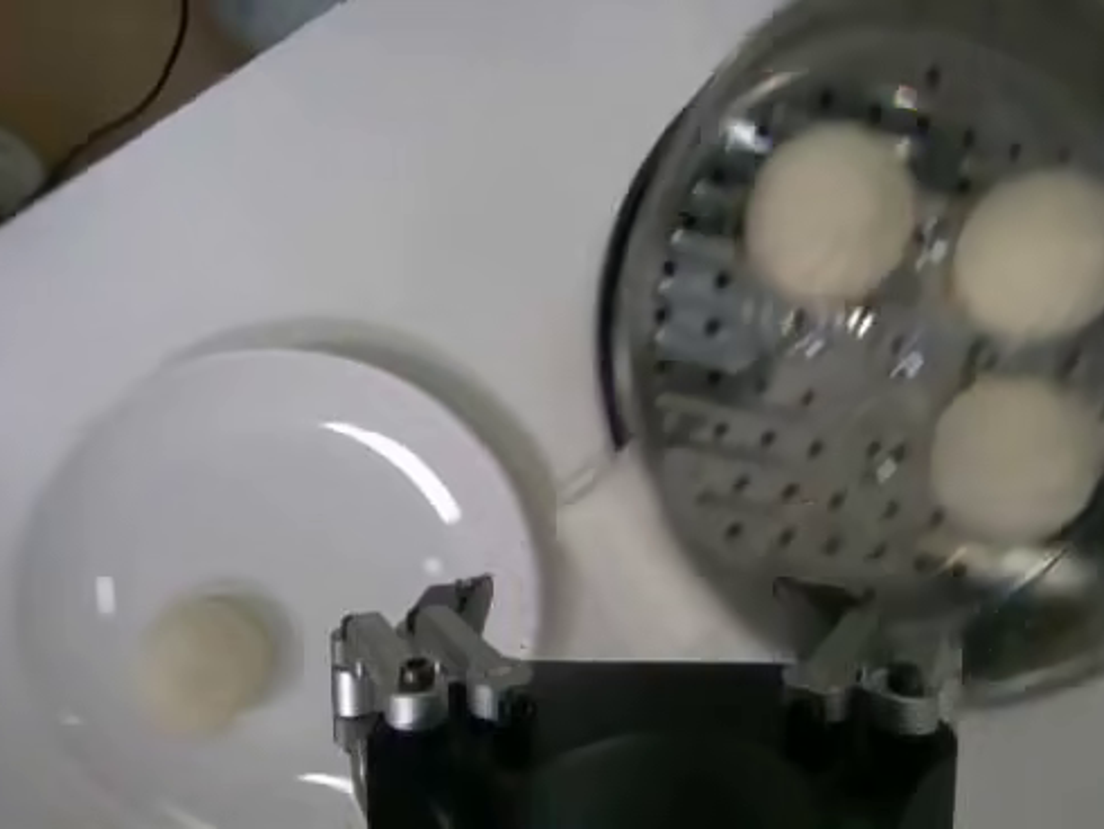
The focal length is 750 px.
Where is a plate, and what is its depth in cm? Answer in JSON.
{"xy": [280, 483], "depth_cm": 46.9}
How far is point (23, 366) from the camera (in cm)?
44.9
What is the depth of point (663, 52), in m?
0.48
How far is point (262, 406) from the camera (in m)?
0.46
